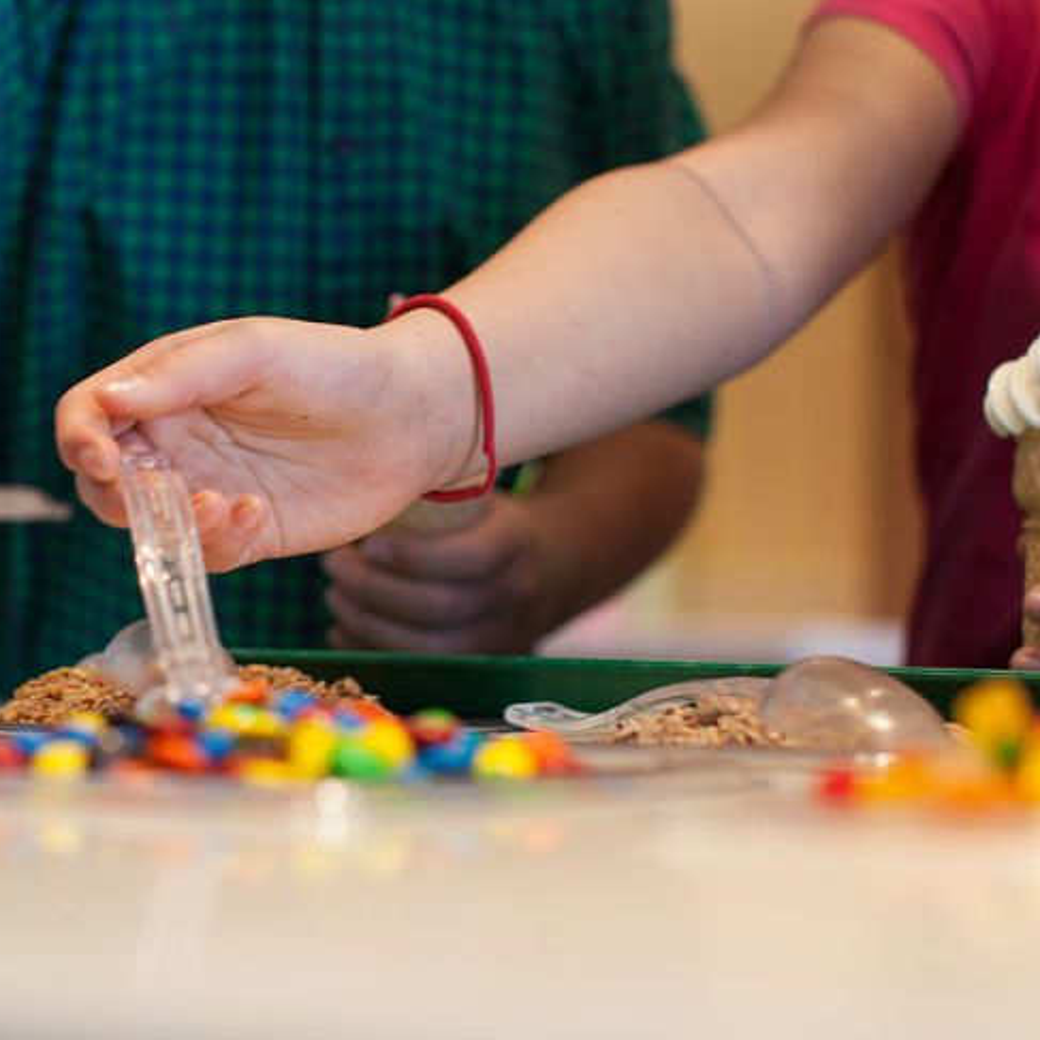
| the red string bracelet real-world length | 0.07 metres. |
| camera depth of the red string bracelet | 1.25 metres. |
